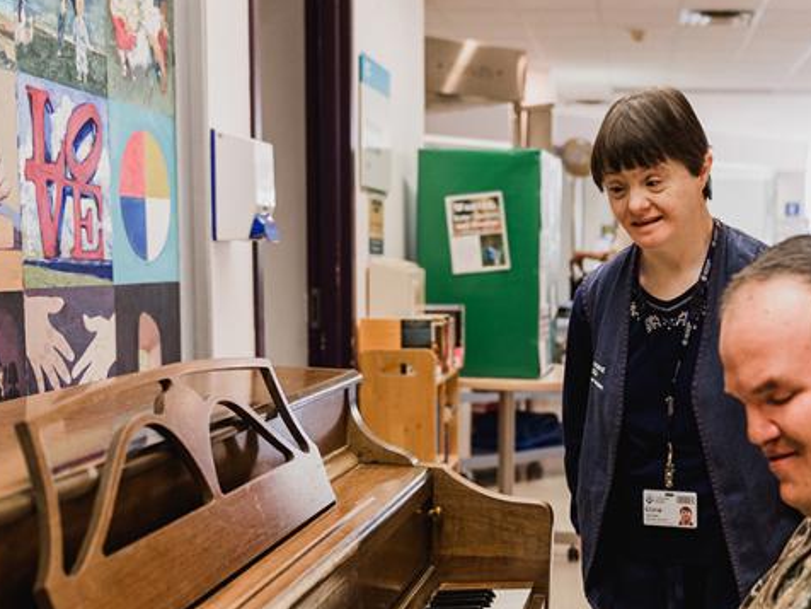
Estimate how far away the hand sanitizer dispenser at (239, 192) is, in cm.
313.7
